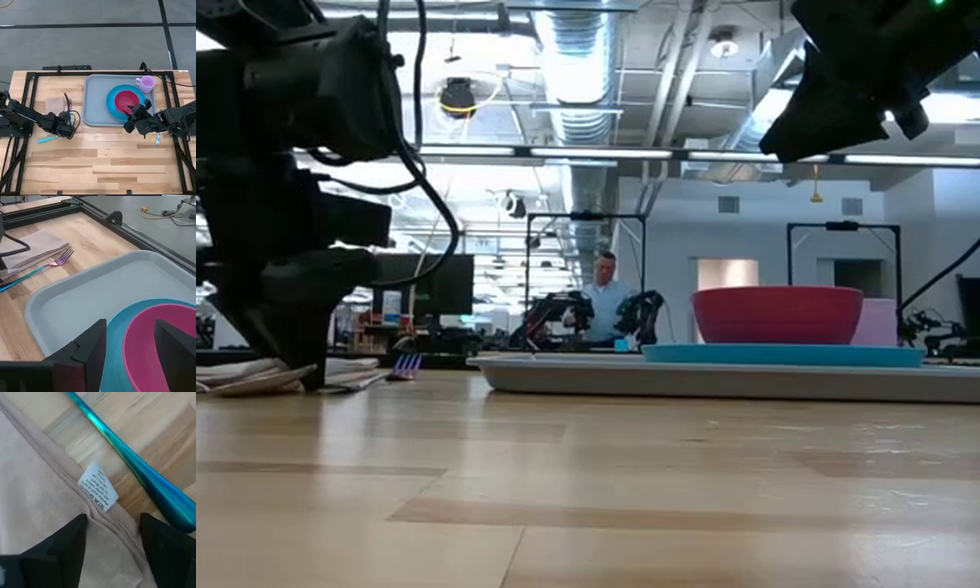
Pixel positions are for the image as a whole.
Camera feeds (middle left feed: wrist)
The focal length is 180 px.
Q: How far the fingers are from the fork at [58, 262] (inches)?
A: 15.1 inches
